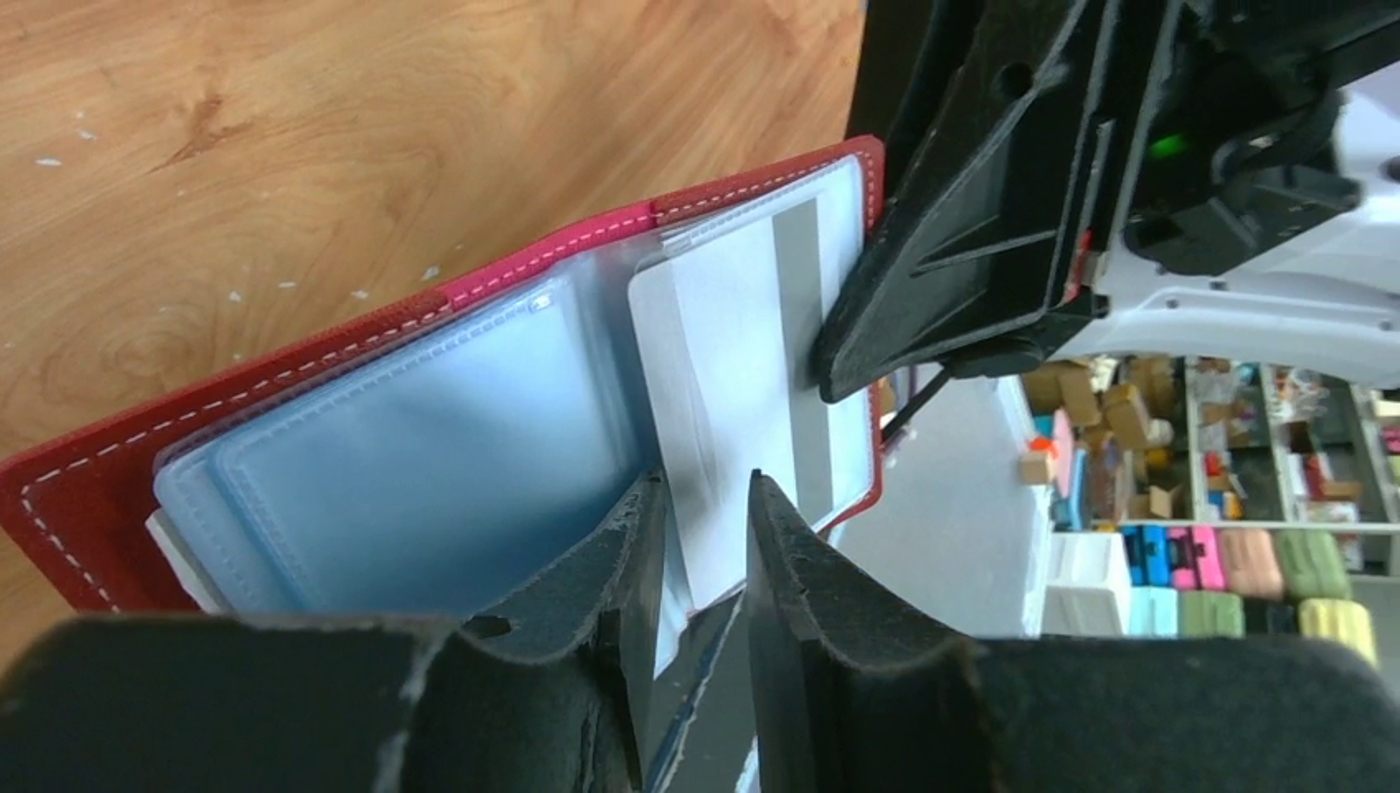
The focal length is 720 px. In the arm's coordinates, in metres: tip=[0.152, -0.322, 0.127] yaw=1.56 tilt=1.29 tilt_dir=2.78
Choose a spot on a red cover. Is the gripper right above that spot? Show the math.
Red cover: at (75, 486)
Where the gripper would land: (706, 487)
Error right in the picture ≈ -0.098 m
Error up in the picture ≈ -0.009 m
Picture right, in the arm's axes = (cos(yaw), sin(yaw)) = (cos(1.56), sin(1.56)) = (0.011, 1.000)
Picture up, in the arm's axes = (-sin(yaw), cos(yaw)) = (-1.000, 0.011)
Move = error right × picture right + error up × picture up = -0.098 × (0.011, 1.000) + (-0.009) × (-1.000, 0.011) = (0.008, -0.098) m
Target = tip + move = (0.152, -0.322) + (0.008, -0.098) = (0.160, -0.420) m
Length of the move = √(0.008² + (-0.098)²) = 0.098 m
Lined up (within 0.02 m)? 0.098 ≥ 0.02, so no
